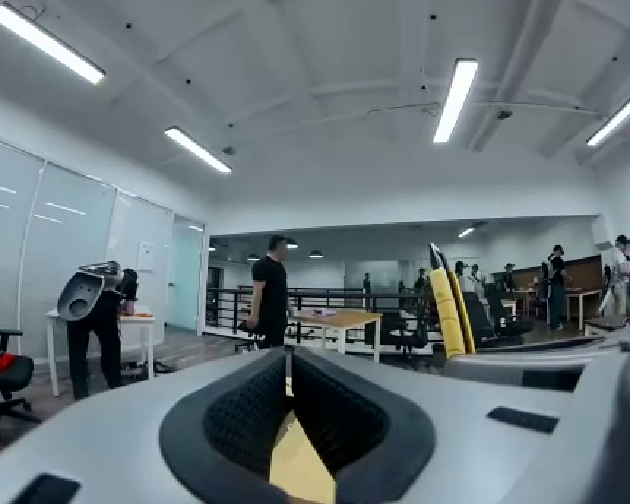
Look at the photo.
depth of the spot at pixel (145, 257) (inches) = 107.9
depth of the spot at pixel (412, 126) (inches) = 123.9
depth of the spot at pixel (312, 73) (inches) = 90.9
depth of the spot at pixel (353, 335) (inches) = 159.5
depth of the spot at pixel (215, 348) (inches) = 121.9
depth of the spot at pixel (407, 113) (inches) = 113.4
